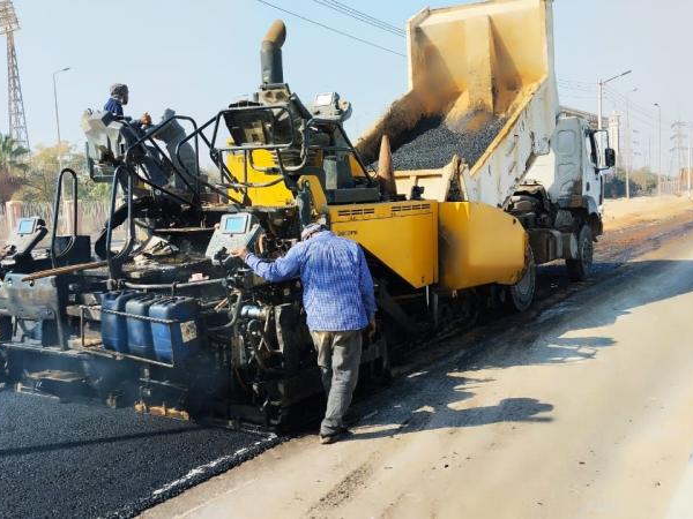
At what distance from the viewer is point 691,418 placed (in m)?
4.98

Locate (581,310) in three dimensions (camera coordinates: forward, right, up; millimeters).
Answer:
(8901, 2936, -642)

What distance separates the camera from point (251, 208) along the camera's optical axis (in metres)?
5.57

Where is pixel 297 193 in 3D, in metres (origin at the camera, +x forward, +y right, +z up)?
(5.66, -0.39, 0.53)

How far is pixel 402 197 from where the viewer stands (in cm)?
732

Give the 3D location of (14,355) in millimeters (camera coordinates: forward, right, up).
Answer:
(5645, -2666, -774)

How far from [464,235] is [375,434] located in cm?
289

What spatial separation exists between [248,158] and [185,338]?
273cm

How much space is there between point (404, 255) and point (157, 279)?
2257 millimetres

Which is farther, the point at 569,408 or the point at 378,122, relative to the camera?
the point at 378,122

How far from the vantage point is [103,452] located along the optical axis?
453 centimetres

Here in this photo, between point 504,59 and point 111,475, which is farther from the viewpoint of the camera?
point 504,59

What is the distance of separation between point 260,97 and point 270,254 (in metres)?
1.58

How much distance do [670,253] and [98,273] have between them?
12.9 m

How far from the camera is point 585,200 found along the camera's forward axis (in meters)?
11.6

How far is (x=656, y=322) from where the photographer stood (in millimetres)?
8106

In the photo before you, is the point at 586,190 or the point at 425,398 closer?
the point at 425,398

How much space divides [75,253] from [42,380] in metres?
1.29

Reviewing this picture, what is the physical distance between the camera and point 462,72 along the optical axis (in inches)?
394

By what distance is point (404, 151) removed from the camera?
932cm

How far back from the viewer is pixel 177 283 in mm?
5308

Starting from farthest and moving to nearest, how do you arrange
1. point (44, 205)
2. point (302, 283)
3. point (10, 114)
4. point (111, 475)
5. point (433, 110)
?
1. point (10, 114)
2. point (44, 205)
3. point (433, 110)
4. point (302, 283)
5. point (111, 475)

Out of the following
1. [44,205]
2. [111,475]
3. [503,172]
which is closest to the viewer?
[111,475]
